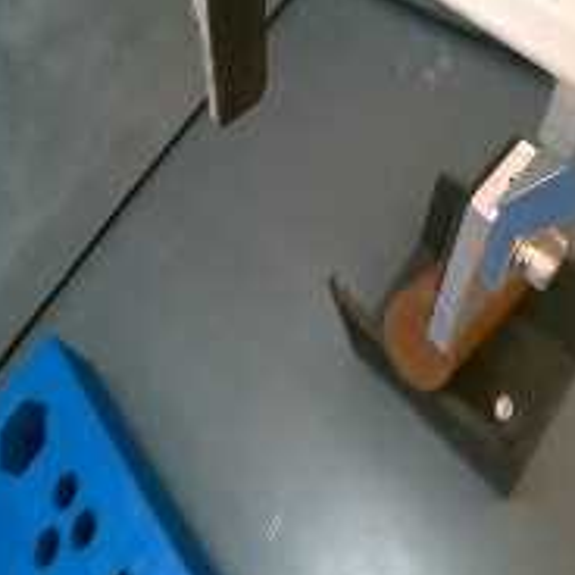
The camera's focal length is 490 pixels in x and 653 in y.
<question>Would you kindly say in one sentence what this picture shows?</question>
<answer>A gripper is positioned at a brown cylinder resting in a dark bracket on a grey surface, with a blue block nearby.</answer>
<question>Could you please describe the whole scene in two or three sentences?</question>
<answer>A grey work surface with a few light scuffs holds a dark bracket with a brown cylinder lying in it. A metal gripper finger with a blue part and a bolt reaches in over the cylinder from the right, and another finger shows at the top. At the lower left is a bright blue block with a hexagonal hole and several round holes.</answer>
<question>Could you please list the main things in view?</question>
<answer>Blue block with holes, brown cylinder, dark bracket, gripper fingers, grey surface</answer>
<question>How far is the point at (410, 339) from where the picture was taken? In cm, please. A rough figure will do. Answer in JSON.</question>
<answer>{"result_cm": 25}</answer>
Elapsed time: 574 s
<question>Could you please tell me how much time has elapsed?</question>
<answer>The elapsed time is 574 seconds.</answer>
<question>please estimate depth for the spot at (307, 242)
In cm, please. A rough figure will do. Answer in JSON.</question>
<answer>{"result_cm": 39}</answer>
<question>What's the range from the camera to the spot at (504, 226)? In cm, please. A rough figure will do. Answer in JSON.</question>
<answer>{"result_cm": 10}</answer>
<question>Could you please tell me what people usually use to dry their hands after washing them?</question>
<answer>A towel</answer>
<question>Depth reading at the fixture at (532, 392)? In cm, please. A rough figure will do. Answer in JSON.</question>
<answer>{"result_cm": 29}</answer>
